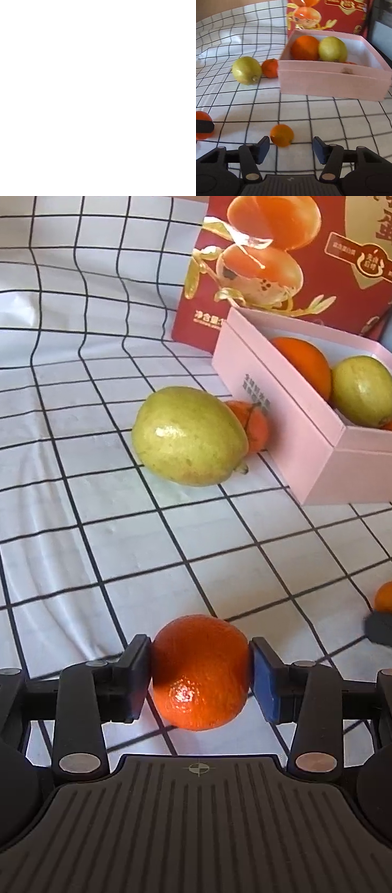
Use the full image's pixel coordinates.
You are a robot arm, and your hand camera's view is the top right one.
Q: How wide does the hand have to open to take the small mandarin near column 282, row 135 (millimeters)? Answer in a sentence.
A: The true width of the small mandarin near column 282, row 135 is 32 mm.
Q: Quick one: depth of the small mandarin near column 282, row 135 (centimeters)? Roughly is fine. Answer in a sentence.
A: The small mandarin near column 282, row 135 has a depth from the camera of 16 cm.
